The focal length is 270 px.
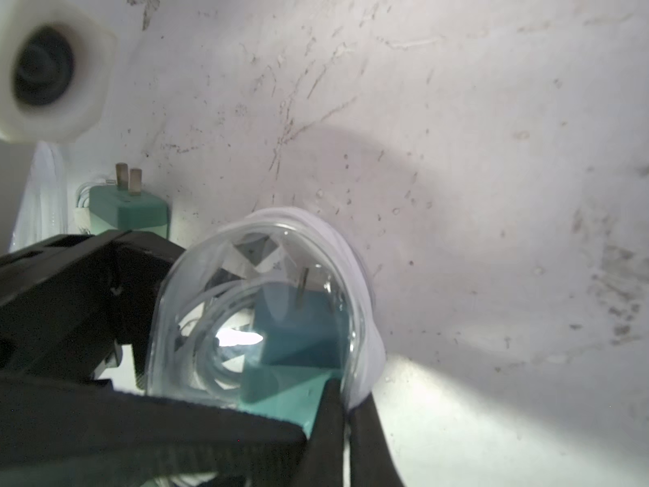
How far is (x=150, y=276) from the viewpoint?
118mm

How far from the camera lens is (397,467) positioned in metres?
0.117

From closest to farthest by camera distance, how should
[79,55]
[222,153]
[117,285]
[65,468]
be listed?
[65,468]
[79,55]
[117,285]
[222,153]

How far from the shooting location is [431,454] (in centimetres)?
10.8

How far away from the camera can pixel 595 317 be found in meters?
0.075

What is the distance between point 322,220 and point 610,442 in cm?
11.7

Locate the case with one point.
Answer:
(262, 303)

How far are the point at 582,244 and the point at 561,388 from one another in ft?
0.141

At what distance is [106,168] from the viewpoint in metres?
0.216

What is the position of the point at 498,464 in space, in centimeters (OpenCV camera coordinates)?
(6.3, 7.4, 9.5)

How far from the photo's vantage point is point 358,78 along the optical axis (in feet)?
0.339

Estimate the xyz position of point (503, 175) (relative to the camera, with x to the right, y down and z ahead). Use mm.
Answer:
(57, -20, 83)

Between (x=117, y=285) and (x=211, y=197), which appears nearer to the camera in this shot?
(x=117, y=285)

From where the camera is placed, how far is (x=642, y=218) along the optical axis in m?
0.067

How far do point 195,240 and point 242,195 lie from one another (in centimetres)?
4.9

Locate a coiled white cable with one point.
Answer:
[207, 337]

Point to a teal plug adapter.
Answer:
[299, 333]

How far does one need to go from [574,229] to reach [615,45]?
46 millimetres

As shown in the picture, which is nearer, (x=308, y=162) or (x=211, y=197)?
(x=308, y=162)

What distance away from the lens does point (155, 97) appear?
0.172m
